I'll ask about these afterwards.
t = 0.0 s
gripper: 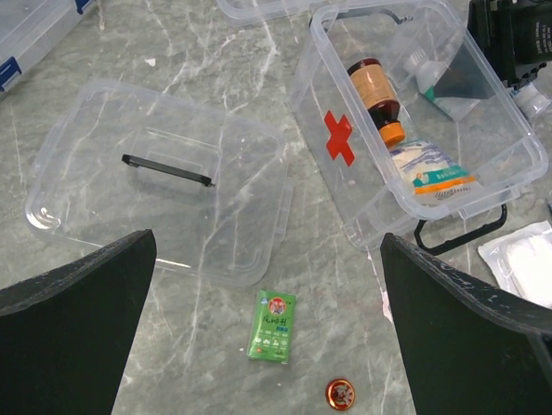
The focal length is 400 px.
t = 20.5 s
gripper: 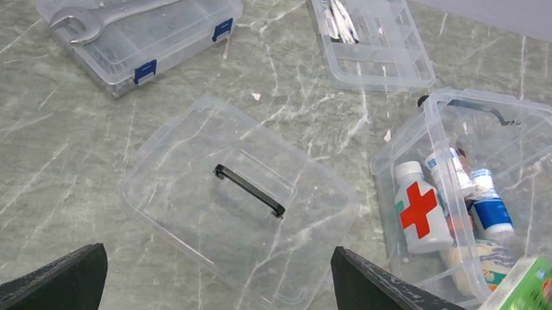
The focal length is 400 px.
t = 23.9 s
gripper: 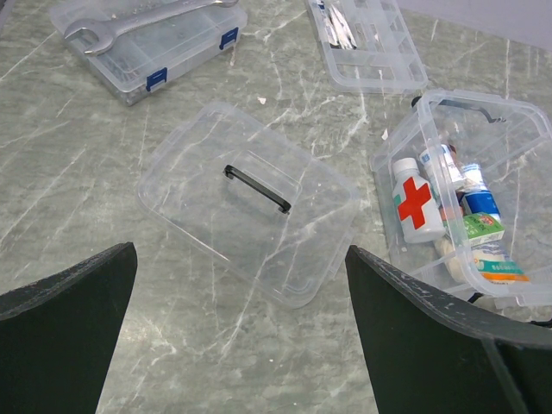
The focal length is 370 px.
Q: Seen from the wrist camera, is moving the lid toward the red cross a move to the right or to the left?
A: right
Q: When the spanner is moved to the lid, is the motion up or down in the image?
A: down
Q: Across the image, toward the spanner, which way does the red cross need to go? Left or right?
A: left
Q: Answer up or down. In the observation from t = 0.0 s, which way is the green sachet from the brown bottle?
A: down
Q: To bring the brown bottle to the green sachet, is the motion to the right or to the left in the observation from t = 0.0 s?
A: left
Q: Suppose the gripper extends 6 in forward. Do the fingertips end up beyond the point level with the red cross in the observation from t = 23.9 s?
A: no
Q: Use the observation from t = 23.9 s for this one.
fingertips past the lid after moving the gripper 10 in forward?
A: yes
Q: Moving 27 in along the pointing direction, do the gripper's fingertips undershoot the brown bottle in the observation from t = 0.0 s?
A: no
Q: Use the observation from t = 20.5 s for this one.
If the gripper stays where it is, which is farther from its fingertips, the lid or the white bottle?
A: the white bottle
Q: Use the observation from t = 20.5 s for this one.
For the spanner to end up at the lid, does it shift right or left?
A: right
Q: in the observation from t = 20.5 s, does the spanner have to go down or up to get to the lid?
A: down
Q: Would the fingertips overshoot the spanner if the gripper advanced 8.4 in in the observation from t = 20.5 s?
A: no
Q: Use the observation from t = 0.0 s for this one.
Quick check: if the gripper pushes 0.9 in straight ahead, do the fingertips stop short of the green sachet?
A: yes
